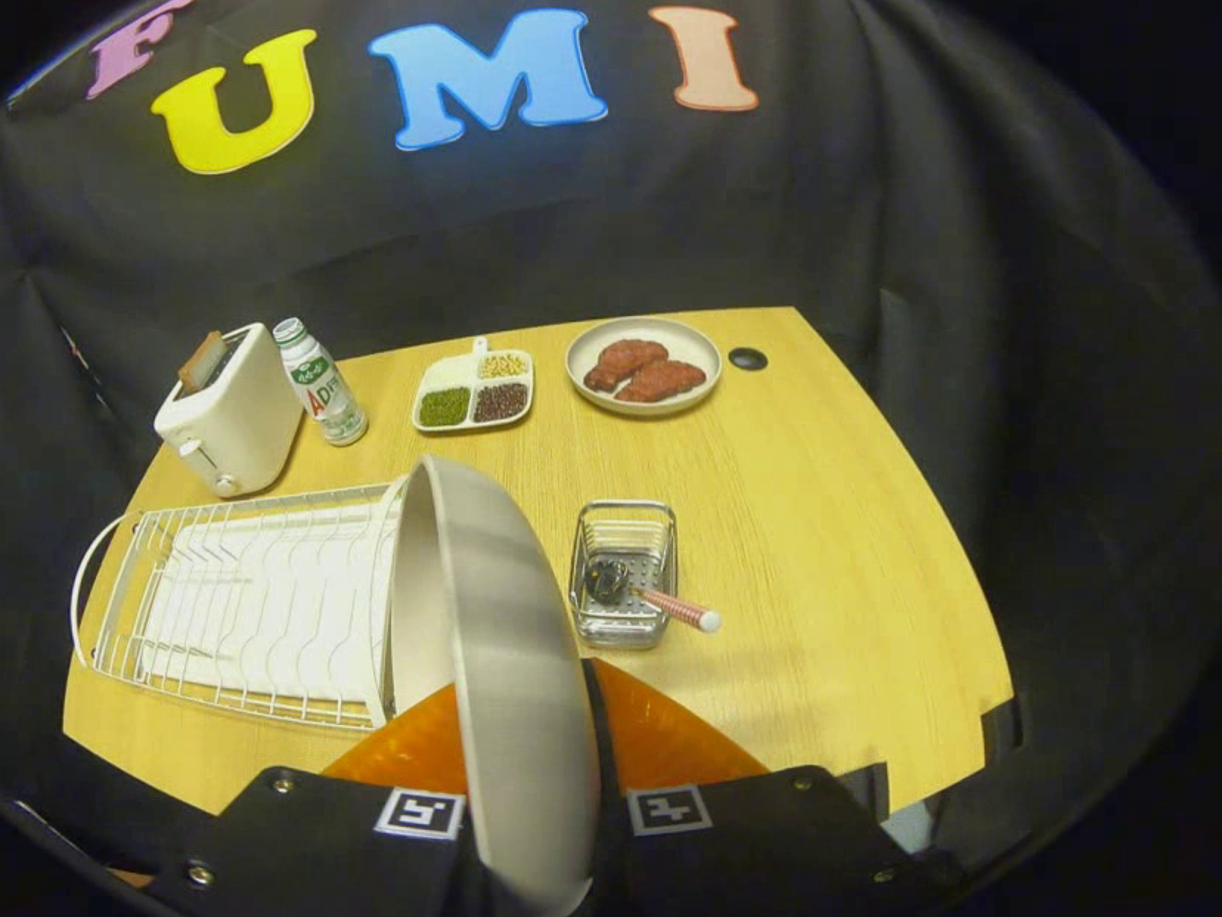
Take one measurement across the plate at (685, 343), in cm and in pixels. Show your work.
True size ~ 20.9 cm
Edge pixels: (565, 366), (722, 366)
Apparent size = 722 - 565 = 157 px
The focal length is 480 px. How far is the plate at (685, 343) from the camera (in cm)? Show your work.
Depth = focal length * true size / apparent size = 480 * 20.9 / 157 = 63.9 cm
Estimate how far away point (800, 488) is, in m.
0.464
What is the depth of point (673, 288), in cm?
85.1
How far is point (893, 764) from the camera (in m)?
0.249
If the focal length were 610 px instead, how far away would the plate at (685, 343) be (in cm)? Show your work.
Depth = focal length * true size / apparent size = 610 * 20.9 / 157 = 81.2 cm
